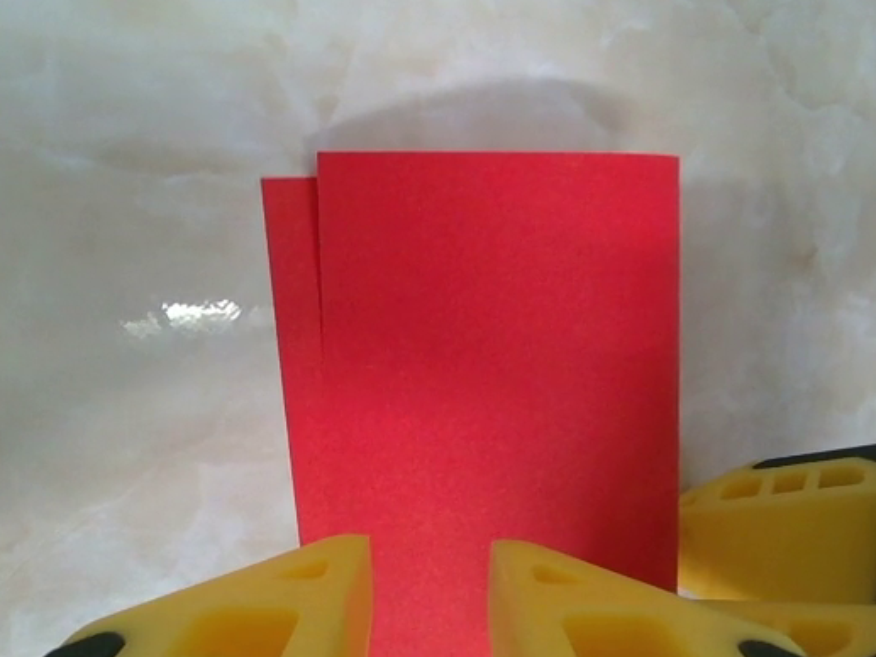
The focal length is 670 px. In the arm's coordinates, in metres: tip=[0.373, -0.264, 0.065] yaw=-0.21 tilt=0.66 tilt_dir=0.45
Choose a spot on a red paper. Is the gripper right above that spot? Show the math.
Red paper: pixel (493, 346)
Going straight down, the gripper lands at: (314, 484)
Error right in the picture ≈ 0.032 m
Error up in the picture ≈ 0.027 m
Picture right, in the arm's axes = (cos(yaw), sin(yaw)) = (cos(-0.21), sin(-0.21)) = (0.978, -0.208)
Picture up, in the arm's axes = (-sin(yaw), cos(yaw)) = (0.208, 0.978)
Move = error right × picture right + error up × picture up = 0.032 × (0.978, -0.208) + 0.027 × (0.208, 0.978) = (0.037, 0.020) m
Target = tip + move = (0.373, -0.264) + (0.037, 0.020) = (0.410, -0.244) m
Length of the move = √(0.037² + 0.020²) = 0.042 m
Lined up (within 0.02 m)? 0.042 ≥ 0.02, so no
